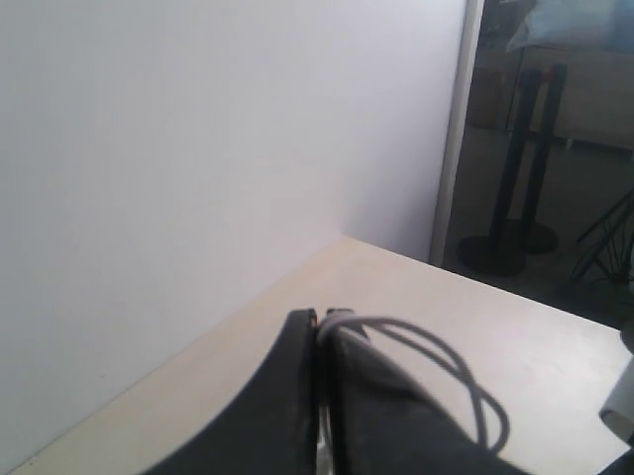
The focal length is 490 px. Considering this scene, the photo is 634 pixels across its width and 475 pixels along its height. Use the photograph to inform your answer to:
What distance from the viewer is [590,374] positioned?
0.678 m

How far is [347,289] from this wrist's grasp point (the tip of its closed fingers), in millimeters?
739

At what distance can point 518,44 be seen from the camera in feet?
11.365

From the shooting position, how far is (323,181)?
906 millimetres

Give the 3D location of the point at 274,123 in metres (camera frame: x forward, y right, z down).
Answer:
(0.738, -0.061, -0.140)

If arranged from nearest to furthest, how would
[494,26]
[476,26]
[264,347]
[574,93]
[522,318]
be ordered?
[264,347]
[522,318]
[476,26]
[574,93]
[494,26]

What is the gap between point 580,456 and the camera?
56.0cm

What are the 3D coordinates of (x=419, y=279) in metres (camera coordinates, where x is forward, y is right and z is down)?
(0.884, 0.189, 0.117)

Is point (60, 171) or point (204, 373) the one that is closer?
point (60, 171)

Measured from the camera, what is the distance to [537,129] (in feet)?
8.613

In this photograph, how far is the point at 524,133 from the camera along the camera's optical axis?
2.326 metres

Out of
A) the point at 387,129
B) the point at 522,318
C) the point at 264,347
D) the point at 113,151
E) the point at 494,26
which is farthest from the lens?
the point at 494,26

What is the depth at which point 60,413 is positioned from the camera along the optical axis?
0.559 meters

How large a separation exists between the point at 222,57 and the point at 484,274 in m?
1.924

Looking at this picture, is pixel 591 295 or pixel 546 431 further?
pixel 591 295

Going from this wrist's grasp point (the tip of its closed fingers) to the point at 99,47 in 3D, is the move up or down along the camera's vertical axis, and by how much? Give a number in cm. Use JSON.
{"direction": "up", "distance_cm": 19.5}

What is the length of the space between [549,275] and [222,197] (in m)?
1.998

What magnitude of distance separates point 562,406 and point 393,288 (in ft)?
1.022

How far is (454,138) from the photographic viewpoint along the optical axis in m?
1.435

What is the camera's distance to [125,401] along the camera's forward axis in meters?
0.619

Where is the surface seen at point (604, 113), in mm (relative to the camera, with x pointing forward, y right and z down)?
(3353, 1970, -695)

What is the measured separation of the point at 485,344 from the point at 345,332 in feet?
2.282

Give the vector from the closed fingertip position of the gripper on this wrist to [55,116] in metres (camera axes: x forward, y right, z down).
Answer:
(0.341, -0.244, -0.125)

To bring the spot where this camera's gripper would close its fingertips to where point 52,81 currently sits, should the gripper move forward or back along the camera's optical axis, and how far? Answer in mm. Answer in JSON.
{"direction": "forward", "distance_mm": 330}

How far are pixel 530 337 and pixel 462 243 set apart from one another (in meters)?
1.788

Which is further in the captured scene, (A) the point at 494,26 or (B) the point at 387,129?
(A) the point at 494,26

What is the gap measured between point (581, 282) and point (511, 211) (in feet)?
2.422
